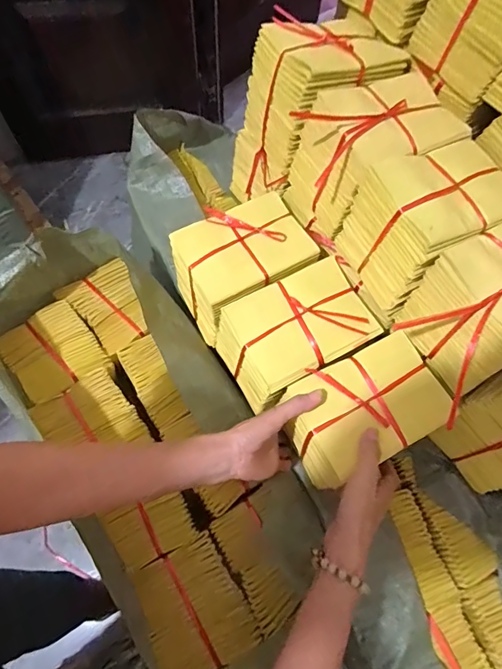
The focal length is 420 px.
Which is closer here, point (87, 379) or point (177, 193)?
point (87, 379)

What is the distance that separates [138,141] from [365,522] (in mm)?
646

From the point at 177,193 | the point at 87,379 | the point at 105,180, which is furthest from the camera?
the point at 105,180

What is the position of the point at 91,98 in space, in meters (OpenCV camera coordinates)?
(-0.613, -0.905, 1.625)

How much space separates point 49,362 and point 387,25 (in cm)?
65.4

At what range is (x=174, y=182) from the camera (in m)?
0.71

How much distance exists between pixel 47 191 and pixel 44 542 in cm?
125.4

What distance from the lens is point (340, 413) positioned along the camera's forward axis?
0.47 m

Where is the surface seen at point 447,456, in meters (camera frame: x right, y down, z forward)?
(0.263, 0.164, 0.568)

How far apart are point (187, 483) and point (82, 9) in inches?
63.45

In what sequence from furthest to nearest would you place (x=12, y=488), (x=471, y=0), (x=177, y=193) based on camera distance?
(x=177, y=193) → (x=471, y=0) → (x=12, y=488)

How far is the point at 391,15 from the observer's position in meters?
0.55

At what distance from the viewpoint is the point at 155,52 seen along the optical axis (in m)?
1.55

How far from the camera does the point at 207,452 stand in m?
0.43

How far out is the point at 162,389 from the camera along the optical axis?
602 millimetres

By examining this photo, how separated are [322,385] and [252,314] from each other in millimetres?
118

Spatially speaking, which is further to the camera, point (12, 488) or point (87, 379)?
point (87, 379)

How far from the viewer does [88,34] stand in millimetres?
1463

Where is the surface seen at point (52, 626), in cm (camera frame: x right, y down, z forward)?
(-35.5, 52.1, 75.6)

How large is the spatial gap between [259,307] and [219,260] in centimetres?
8.5

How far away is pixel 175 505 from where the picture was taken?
54.4cm

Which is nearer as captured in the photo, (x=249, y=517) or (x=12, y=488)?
(x=12, y=488)

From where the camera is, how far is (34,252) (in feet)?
1.84
